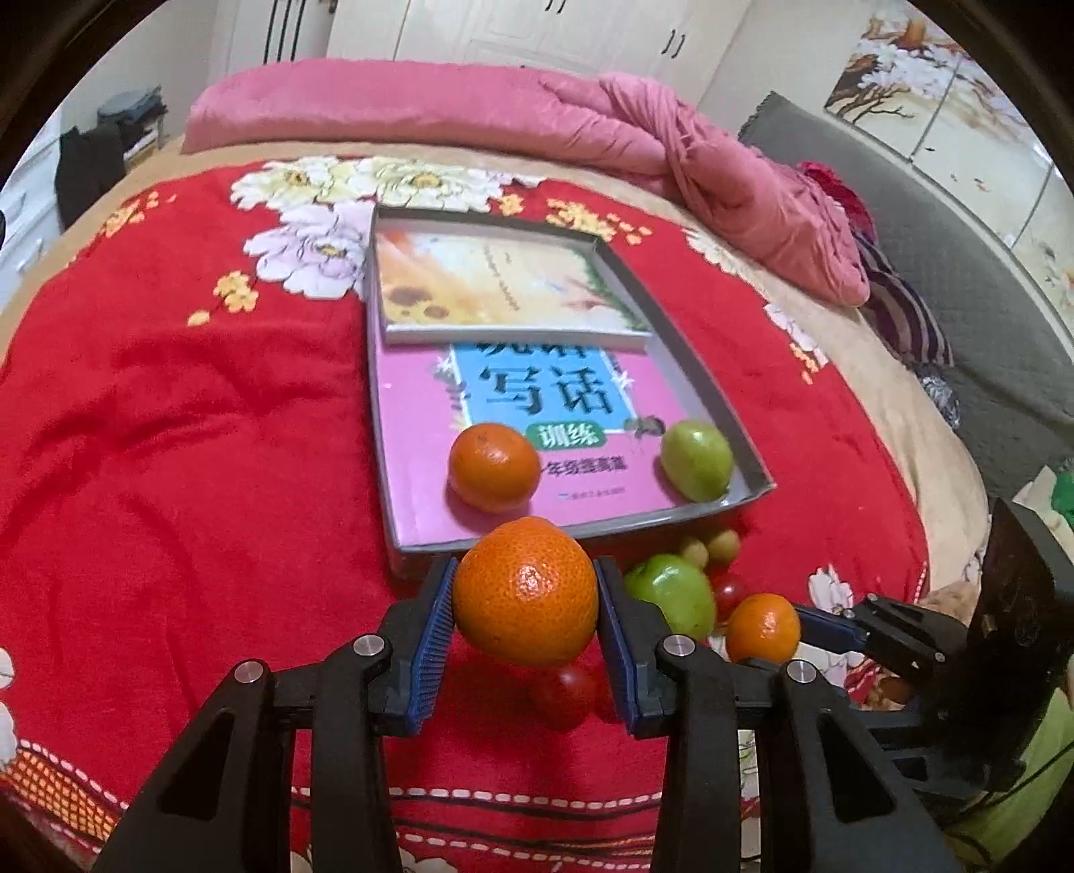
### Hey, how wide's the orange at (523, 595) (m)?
0.036 meters

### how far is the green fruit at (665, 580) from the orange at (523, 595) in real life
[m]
0.111 meters

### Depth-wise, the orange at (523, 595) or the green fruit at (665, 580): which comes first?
the orange

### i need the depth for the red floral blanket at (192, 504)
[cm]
14.9 centimeters

